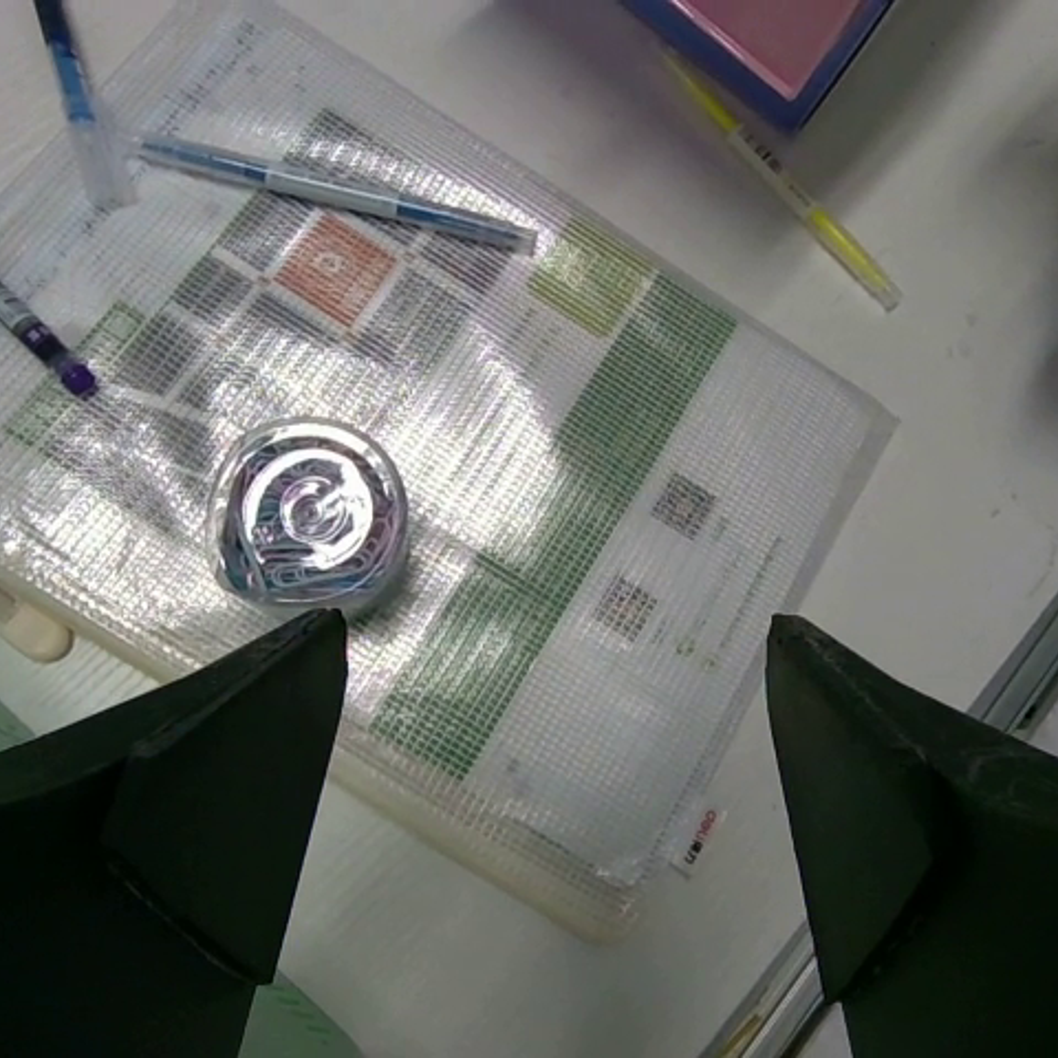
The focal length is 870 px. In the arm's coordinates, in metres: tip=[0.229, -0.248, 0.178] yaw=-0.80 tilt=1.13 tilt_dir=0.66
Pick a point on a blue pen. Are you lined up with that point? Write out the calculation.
Blue pen: pixel (87, 122)
Spot straight below the gripper: (465, 689)
Error right in the picture ≈ -0.146 m
Error up in the picture ≈ 0.202 m
Picture right, in the arm's axes = (cos(yaw), sin(yaw)) = (cos(-0.80), sin(-0.80)) = (0.697, -0.717)
Picture up, in the arm's axes = (-sin(yaw), cos(yaw)) = (0.717, 0.697)
Move = error right × picture right + error up × picture up = -0.146 × (0.697, -0.717) + 0.202 × (0.717, 0.697) = (0.043, 0.245) m
Goal = tip + move = (0.229, -0.248) + (0.043, 0.245) = (0.272, -0.003) m
Length of the move = √(0.043² + 0.245²) = 0.249 m
Lined up (within 0.02 m)? 0.249 ≥ 0.02, so no
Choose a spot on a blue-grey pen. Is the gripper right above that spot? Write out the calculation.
Blue-grey pen: pixel (214, 164)
Spot straight below the gripper: (465, 689)
Error right in the picture ≈ -0.100 m
Error up in the picture ≈ 0.189 m
Picture right, in the arm's axes = (cos(yaw), sin(yaw)) = (cos(-0.80), sin(-0.80)) = (0.697, -0.717)
Picture up, in the arm's axes = (-sin(yaw), cos(yaw)) = (0.717, 0.697)
Move = error right × picture right + error up × picture up = -0.100 × (0.697, -0.717) + 0.189 × (0.717, 0.697) = (0.066, 0.203) m
Goal = tip + move = (0.229, -0.248) + (0.066, 0.203) = (0.295, -0.045) m
Length of the move = √(0.066² + 0.203²) = 0.213 m
Lined up (within 0.02 m)? 0.213 ≥ 0.02, so no
